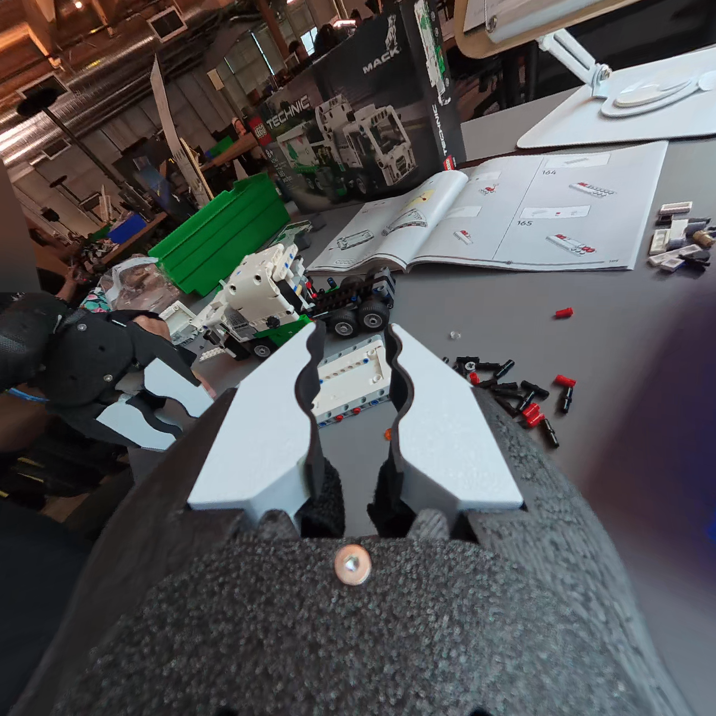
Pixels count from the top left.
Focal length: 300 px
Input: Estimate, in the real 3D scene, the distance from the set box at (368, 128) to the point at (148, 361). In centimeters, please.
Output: 41.8 cm or so.
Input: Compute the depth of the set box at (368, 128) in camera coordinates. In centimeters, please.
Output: Roughly 42.6 cm from the viewpoint.
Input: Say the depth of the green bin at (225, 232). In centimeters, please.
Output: The camera is 60.5 cm from the green bin at (225, 232).
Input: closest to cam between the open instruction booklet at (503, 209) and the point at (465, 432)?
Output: The point at (465, 432), it seems.
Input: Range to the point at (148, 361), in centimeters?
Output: About 24.9 cm from the camera.
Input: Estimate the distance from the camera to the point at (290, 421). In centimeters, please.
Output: 8.2 cm.
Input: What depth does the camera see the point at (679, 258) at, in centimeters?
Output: 19.5 cm.
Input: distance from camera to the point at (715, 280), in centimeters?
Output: Its depth is about 18.2 cm.
